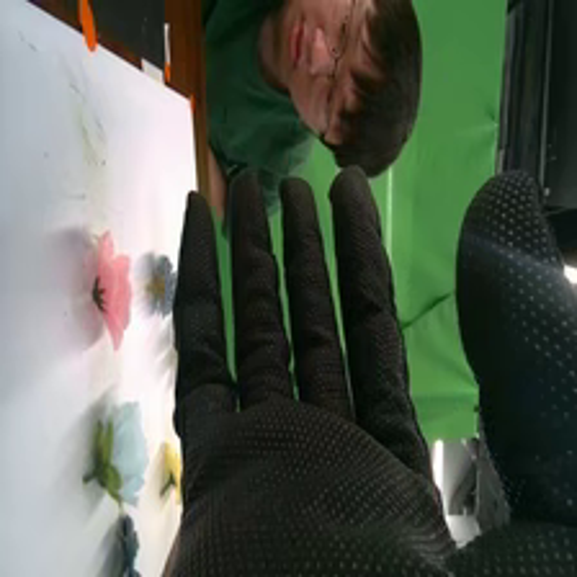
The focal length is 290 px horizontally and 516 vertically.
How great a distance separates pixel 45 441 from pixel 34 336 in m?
0.037

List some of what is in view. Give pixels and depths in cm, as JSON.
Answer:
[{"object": "yellow flower", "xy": [171, 470], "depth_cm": 31.3}, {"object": "light blue flower", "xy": [127, 452], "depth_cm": 21.2}, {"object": "pink flower", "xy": [112, 292], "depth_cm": 20.8}, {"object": "white sheet", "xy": [78, 168], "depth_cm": 20.3}]

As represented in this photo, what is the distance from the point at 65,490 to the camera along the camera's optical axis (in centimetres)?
19.0

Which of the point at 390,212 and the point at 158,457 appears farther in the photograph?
the point at 390,212

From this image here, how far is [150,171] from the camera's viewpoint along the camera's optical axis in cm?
29.1

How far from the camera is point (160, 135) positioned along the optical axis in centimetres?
31.2

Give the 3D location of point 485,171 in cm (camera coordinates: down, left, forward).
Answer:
(-25.0, -75.1, 111.5)

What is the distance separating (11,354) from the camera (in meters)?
0.157

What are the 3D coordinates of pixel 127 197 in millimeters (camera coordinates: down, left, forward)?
(-44, 144, 254)

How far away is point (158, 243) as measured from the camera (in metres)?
0.305

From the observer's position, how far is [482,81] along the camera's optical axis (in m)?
1.090

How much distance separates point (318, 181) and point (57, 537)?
1098 mm

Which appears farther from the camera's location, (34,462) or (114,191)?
(114,191)

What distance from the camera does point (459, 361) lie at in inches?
48.78

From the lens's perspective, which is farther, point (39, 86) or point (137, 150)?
point (137, 150)

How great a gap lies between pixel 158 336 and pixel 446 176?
1.160 m

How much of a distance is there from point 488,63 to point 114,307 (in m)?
1.324

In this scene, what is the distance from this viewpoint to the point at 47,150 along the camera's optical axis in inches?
7.08
